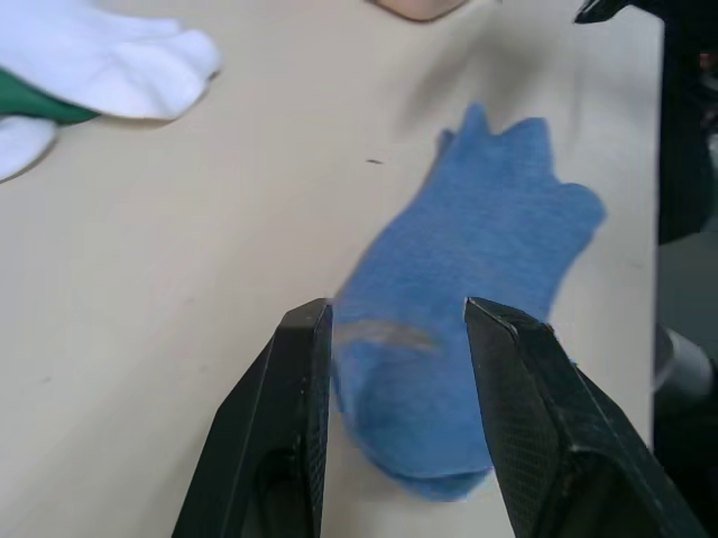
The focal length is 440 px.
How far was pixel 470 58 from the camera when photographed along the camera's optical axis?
0.339 metres

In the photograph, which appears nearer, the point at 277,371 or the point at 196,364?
the point at 277,371

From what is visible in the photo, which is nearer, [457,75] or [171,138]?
[171,138]

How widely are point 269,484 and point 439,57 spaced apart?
1.095 ft

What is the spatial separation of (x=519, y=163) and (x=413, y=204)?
0.083m

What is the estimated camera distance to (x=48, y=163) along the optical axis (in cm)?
18.3

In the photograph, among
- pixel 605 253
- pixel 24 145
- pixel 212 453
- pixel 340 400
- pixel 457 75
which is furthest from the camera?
pixel 457 75

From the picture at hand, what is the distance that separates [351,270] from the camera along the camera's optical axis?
0.187 m

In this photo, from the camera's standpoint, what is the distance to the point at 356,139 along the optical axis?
24.1 cm

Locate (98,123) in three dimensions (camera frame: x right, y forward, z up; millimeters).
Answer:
(-116, 202, 66)

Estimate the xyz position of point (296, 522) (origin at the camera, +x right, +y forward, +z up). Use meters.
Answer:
(-0.008, 0.062, -0.036)

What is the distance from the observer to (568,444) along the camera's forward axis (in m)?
0.057

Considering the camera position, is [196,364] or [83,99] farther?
[83,99]

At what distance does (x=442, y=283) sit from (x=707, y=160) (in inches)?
39.65

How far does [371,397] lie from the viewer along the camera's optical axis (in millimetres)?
150

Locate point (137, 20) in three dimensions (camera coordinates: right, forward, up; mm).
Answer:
(-121, 248, 139)

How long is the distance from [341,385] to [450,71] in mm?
257

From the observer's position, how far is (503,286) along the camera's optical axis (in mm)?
196

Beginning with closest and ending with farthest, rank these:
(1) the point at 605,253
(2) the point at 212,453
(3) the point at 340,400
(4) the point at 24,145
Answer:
(2) the point at 212,453 → (3) the point at 340,400 → (4) the point at 24,145 → (1) the point at 605,253

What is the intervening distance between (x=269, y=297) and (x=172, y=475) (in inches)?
2.66

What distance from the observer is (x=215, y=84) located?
241 millimetres

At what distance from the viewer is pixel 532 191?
242 mm

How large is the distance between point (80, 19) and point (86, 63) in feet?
0.133
